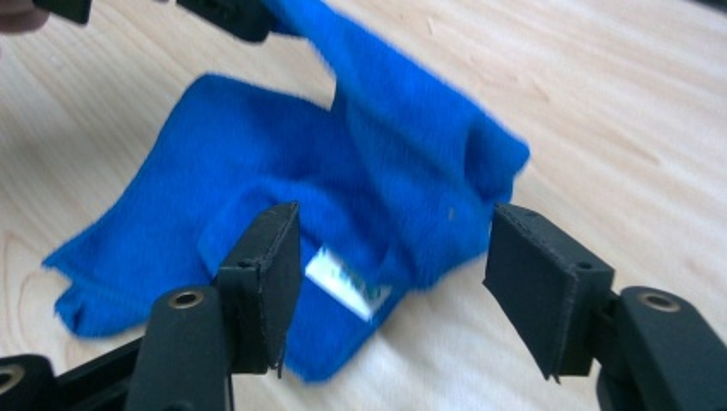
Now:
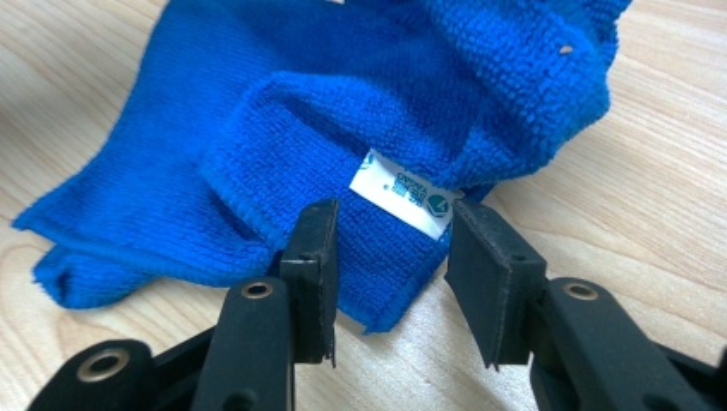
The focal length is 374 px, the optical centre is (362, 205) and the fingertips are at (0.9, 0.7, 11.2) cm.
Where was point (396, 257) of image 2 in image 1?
[334, 330]
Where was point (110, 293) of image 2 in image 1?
[113, 326]
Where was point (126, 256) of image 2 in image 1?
[129, 300]
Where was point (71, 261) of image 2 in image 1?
[84, 299]
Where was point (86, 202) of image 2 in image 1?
[101, 250]
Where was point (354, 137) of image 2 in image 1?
[313, 233]
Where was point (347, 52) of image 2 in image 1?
[322, 159]
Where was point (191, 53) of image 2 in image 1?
[202, 131]
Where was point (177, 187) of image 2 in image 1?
[177, 251]
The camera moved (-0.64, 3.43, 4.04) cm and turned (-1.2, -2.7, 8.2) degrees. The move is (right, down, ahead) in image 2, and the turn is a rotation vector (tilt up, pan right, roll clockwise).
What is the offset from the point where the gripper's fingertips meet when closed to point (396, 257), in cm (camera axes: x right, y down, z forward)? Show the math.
Match in image 1: (334, 330)
Lens distortion: small
With the camera's turn undone = (334, 330) rotated by (1.2, 2.7, -8.2) degrees = (369, 323)
Parallax in y = 323 - 257 = 66 px
Pixels from centre = 323 - 205 = 118 px
Depth = (focal length × move down - pixels from centre × move ahead) / parallax = (374 × 3.43 - 118 × 4.04) / 66 = (1282.82 - 476.72) / 66 = 806.1 / 66 = 12.2 cm
Right of the camera = (x - centre x) × depth / focal length = (396 - 362) × 12.2 / 374 = 1.1 cm
Down from the camera = (y - centre y) × depth / focal length = (257 - 205) × 12.2 / 374 = 1.7 cm
Offset = (right, down, depth) - fingertips = (1.1, 1.7, 12.2) - (0.9, 0.7, 11.2) = (0.2, 1.0, 1.0) cm
Is that point where the fingertips would close? maybe
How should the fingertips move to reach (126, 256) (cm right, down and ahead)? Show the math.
Match in image 1: (129, 300)
Lens distortion: small
With the camera's turn undone = (129, 300) rotated by (1.2, 2.7, -8.2) degrees = (169, 319)
Parallax in y = 319 - 256 = 63 px
Pixels from centre = 319 - 205 = 114 px
Depth = (focal length × move down - pixels from centre × move ahead) / parallax = (374 × 3.43 - 114 × 4.04) / 63 = (1282.82 - 460.56) / 63 = 822.26 / 63 = 13.1 cm
Right of the camera = (x - centre x) × depth / focal length = (126 - 362) × 13.1 / 374 = -8.3 cm
Down from the camera = (y - centre y) × depth / focal length = (256 - 205) × 13.1 / 374 = 1.8 cm
Offset = (right, down, depth) - fingertips = (-8.3, 1.8, 13.1) - (0.9, 0.7, 11.2) = (-9.2, 1.1, 1.9) cm
Is that point where the fingertips would close? no
